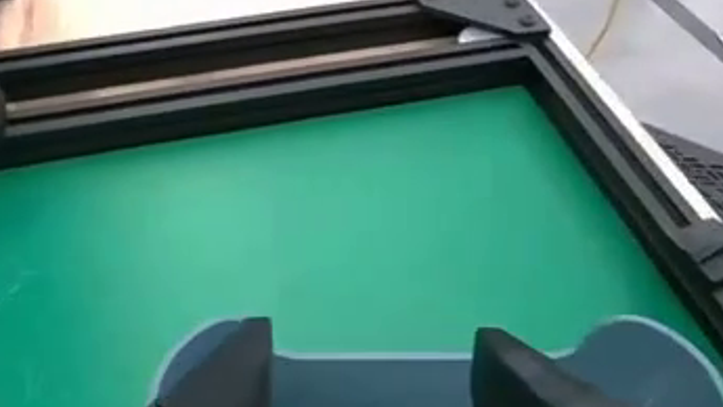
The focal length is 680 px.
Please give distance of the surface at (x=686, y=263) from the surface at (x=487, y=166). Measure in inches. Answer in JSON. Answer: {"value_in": 3.9}
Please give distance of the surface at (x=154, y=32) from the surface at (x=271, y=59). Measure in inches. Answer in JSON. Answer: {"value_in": 2.6}
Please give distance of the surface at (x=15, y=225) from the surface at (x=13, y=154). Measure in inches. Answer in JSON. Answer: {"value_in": 1.6}
